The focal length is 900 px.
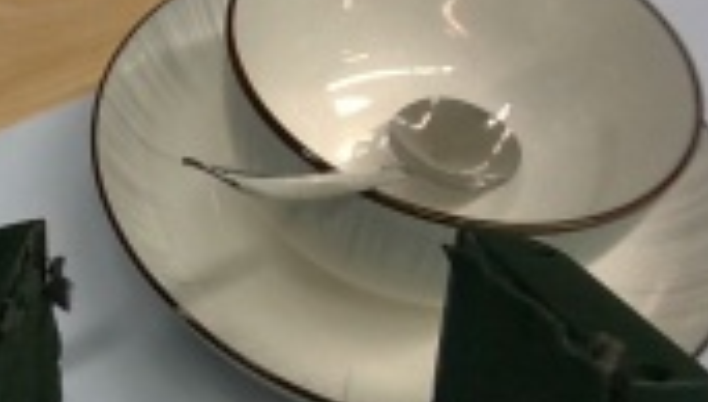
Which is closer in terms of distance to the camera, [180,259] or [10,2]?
[180,259]

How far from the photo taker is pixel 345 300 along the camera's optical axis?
24.9 cm

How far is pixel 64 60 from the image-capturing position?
333 mm

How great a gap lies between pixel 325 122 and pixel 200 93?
4.6 cm

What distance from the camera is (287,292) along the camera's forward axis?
0.248 meters

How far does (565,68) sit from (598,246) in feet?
0.229

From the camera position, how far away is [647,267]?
26.4cm

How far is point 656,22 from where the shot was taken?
25.0 cm

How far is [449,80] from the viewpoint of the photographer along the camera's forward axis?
276 mm

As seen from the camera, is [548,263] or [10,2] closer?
[548,263]

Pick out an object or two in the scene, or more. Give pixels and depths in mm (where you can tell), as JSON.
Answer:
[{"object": "saucer", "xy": [221, 275], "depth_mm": 247}, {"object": "bowl", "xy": [532, 18], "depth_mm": 267}, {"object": "spoon", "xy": [362, 155]}]

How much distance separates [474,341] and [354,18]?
0.580 feet

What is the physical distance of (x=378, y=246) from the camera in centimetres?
20.4

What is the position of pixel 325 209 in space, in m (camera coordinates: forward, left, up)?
(0.201, 0.007, -0.002)

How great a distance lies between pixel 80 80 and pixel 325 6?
0.378ft

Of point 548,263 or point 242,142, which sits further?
point 242,142

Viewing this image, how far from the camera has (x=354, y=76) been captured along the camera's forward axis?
27.0 cm

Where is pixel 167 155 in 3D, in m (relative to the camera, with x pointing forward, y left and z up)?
(0.266, 0.056, 0.014)
